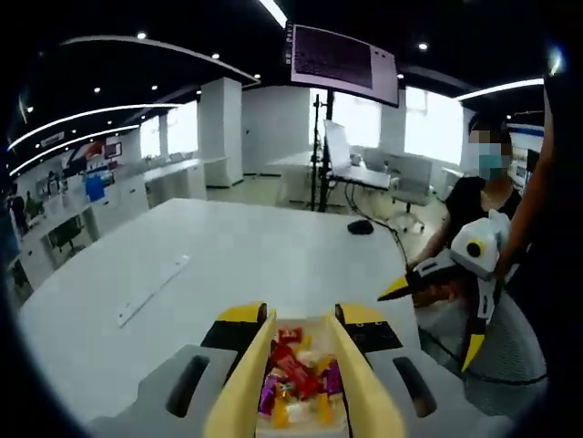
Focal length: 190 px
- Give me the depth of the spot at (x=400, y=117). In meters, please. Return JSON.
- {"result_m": 3.575}
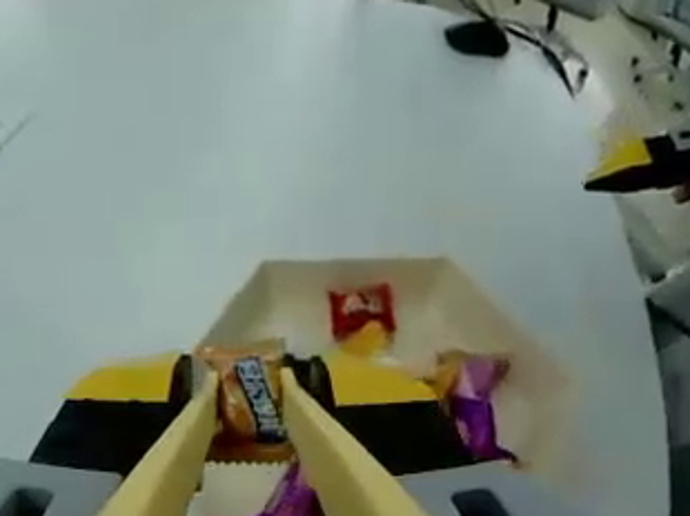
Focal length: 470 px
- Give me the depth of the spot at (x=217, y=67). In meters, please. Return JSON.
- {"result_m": 0.457}
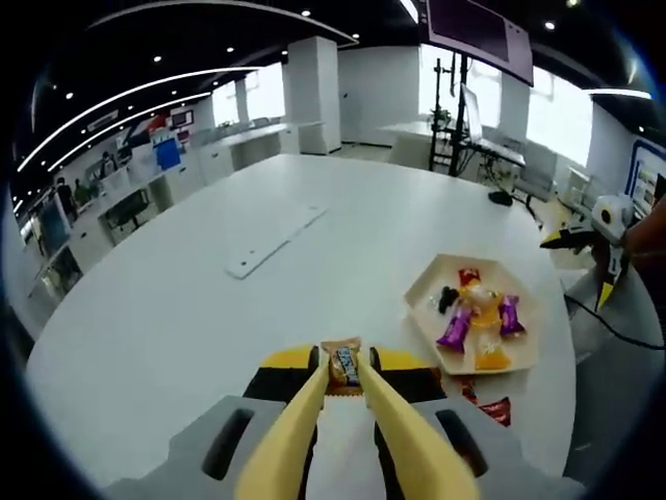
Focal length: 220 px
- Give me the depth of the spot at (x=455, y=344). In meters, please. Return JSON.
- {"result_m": 0.217}
